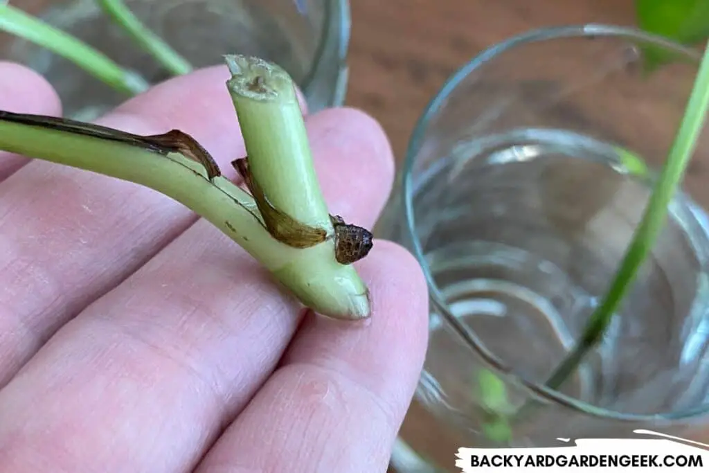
From the lens, the dried leaf sheath at (277, 217) is about 132 mm away.
The estimated depth of the brown root nub from the camera is 134 mm.
The z-distance from the camera to the spot at pixel (664, 99) is 183 mm.
The camera depth at the spot at pixel (248, 347) is 141 mm.
The distance separating the spot at pixel (523, 100) and the spot at pixel (415, 354) is roughly 58 mm.
The distance between the lens and the spot at pixel (415, 354) is 146 mm.
The spot at pixel (523, 100) appears at a camera distance of 188 mm.
Straight-line distance, the brown root nub at (350, 241) to the dried leaf sheath at (277, 217): 9 mm.
